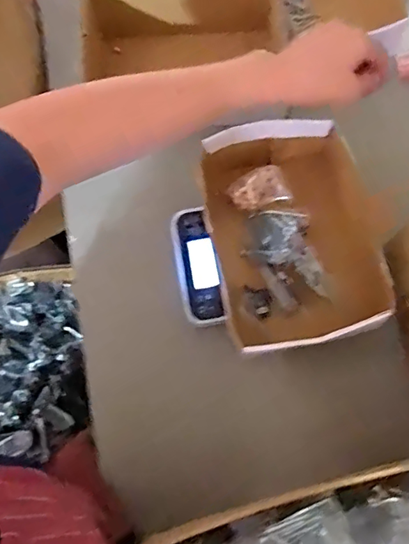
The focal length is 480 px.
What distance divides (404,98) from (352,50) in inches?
9.34

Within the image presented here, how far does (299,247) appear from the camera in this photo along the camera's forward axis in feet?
1.704

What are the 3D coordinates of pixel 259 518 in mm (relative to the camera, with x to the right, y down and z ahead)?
(48, 206, 406)

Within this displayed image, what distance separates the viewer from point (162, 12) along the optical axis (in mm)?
671

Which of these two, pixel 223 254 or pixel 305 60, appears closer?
pixel 305 60

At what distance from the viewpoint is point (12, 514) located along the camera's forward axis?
10.00 inches

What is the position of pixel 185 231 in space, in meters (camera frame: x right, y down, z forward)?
(-0.021, -0.050, 0.586)

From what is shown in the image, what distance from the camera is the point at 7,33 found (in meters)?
0.803

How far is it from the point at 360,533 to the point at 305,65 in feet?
1.372

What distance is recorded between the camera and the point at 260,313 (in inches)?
20.39

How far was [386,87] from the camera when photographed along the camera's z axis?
25.35 inches

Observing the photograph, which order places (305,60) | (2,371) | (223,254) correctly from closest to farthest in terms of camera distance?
(305,60)
(223,254)
(2,371)

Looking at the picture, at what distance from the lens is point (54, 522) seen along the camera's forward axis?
0.920 feet

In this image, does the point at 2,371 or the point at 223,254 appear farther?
the point at 2,371

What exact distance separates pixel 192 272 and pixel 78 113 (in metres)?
0.233

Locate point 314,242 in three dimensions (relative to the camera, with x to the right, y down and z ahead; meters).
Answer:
(0.134, -0.037, 0.568)

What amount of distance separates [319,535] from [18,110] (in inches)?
16.03

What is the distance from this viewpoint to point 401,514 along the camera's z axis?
1.297ft

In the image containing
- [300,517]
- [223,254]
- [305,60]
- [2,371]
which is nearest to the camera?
[300,517]

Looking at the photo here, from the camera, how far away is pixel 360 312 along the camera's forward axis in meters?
0.472

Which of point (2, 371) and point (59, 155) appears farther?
point (2, 371)

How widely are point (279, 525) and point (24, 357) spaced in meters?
0.801

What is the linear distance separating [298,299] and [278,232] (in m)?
0.077
